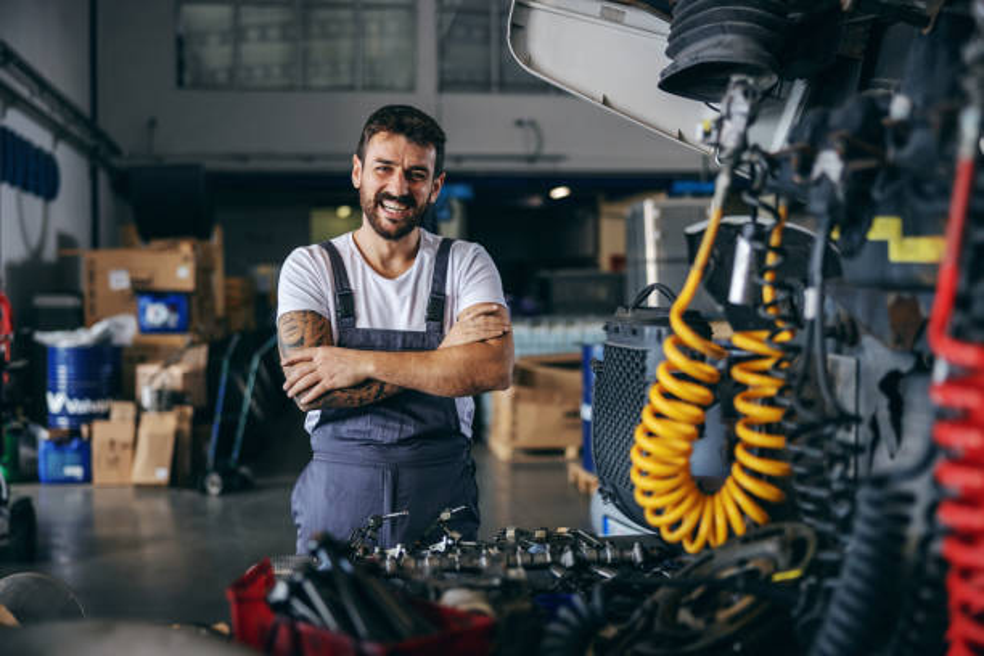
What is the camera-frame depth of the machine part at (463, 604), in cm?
81.0
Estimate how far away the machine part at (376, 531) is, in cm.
123.7
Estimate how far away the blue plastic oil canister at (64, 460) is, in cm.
522.3
